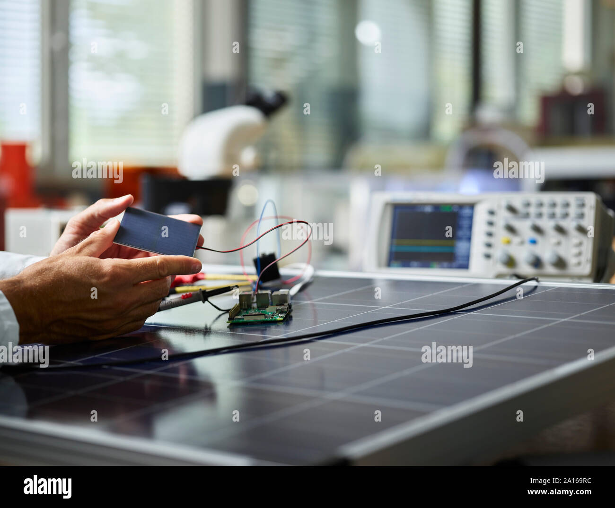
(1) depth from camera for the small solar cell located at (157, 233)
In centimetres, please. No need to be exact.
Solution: Around 126 centimetres.
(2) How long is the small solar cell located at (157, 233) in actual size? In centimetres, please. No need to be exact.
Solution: Around 8 centimetres.
